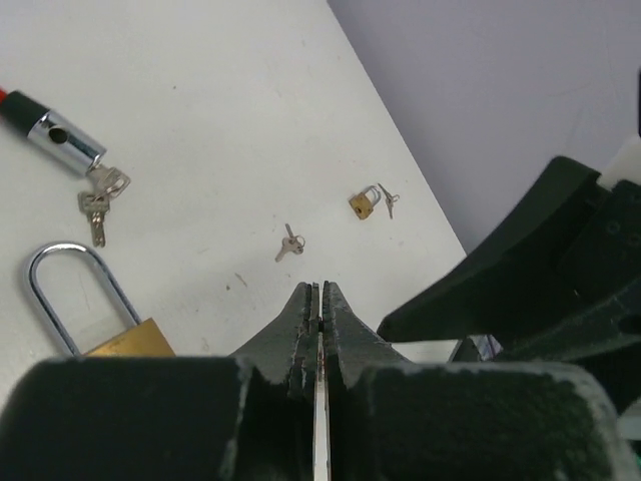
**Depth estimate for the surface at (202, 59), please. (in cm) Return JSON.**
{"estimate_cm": 41.1}

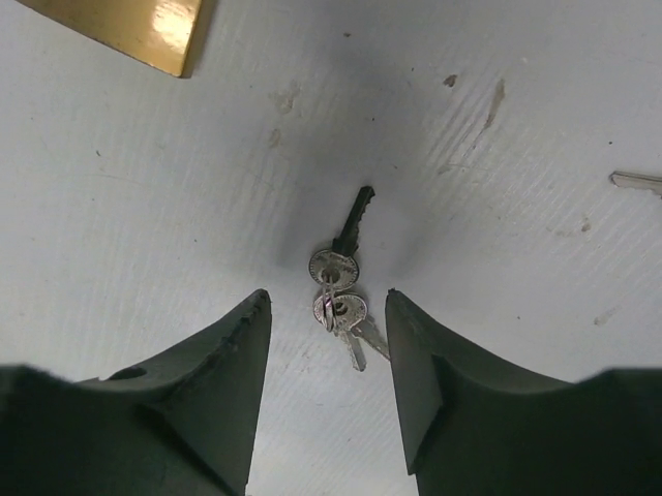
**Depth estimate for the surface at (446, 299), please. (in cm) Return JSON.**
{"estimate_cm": 16.1}

